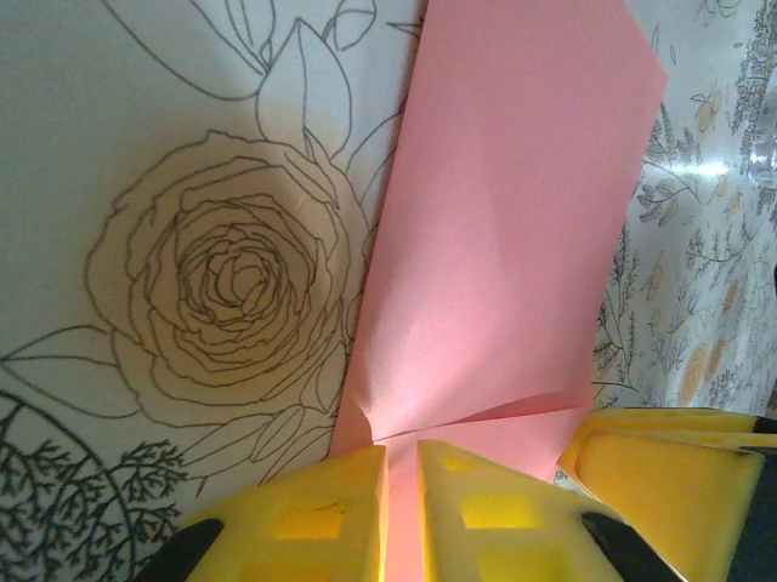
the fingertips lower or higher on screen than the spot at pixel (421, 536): higher
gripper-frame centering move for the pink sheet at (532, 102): right by 27 mm, then up by 64 mm
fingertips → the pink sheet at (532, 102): 79 mm
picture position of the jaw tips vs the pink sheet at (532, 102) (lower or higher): lower
